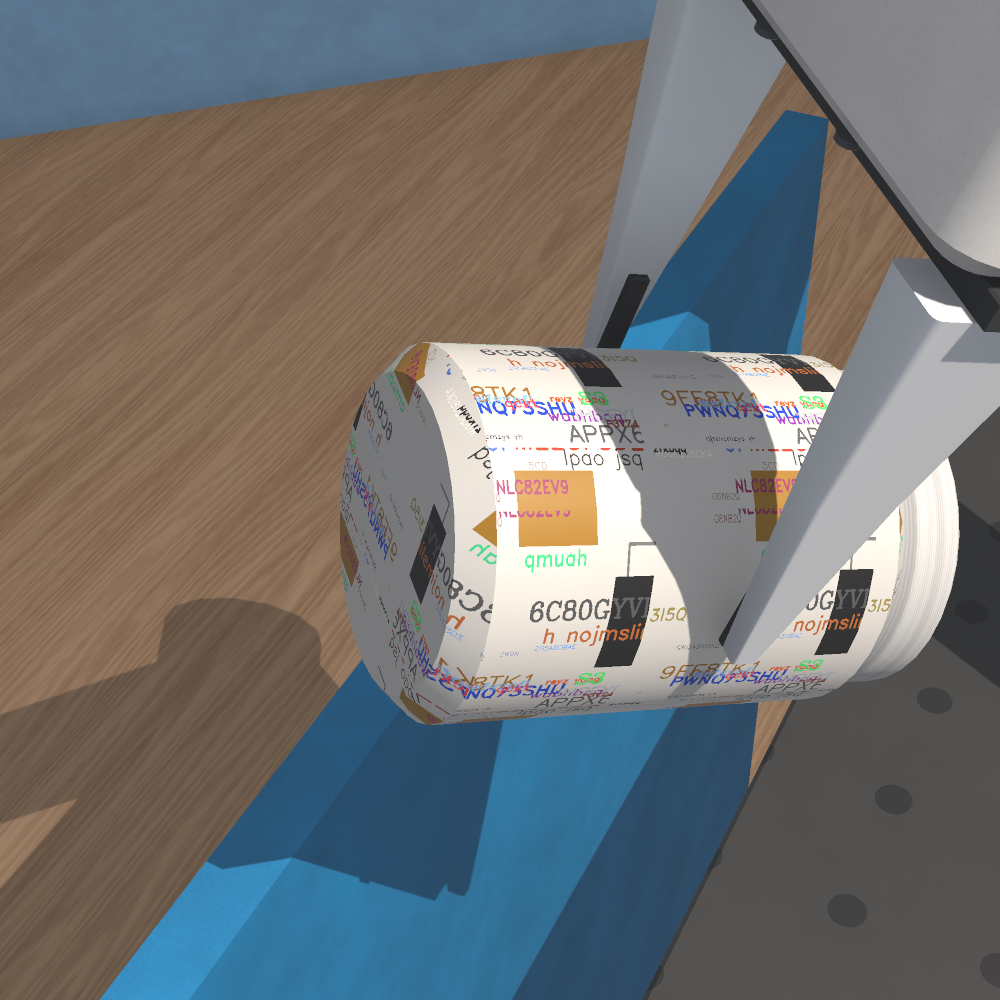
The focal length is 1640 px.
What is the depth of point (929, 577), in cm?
35.3
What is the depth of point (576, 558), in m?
0.31
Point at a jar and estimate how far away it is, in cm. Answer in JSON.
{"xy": [607, 533], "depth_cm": 31.5}
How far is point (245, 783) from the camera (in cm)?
159.3
